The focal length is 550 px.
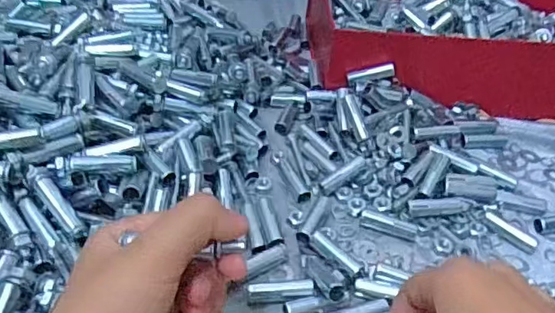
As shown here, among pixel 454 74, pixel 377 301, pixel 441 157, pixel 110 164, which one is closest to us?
pixel 377 301

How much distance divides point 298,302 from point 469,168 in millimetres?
181

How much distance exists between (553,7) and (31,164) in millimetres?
561

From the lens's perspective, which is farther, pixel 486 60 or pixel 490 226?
pixel 486 60

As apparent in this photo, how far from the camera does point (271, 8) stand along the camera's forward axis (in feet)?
2.072

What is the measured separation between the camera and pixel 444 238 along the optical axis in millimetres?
378

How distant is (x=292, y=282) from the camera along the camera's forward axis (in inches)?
12.93

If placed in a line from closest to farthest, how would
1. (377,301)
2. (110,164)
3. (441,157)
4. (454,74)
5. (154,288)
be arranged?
(154,288), (377,301), (110,164), (441,157), (454,74)

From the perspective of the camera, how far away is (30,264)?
0.308 meters

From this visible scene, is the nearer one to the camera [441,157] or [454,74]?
[441,157]

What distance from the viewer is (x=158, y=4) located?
1.905ft

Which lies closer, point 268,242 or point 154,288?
point 154,288

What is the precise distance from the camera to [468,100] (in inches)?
19.53

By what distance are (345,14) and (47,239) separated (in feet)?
1.093

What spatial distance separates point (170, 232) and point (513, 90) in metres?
0.392

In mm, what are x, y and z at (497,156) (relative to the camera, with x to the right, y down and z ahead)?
(184, 0, 463)

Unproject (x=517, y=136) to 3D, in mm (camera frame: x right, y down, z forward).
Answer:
(208, -18, 476)

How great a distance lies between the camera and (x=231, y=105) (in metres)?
0.447

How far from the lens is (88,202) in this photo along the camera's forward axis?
1.162 feet

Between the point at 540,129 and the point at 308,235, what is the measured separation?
0.850 feet

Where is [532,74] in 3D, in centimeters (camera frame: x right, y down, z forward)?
(22.8, -7.4, 49.2)

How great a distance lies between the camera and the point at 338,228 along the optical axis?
0.378m

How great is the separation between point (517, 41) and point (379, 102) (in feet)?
0.475
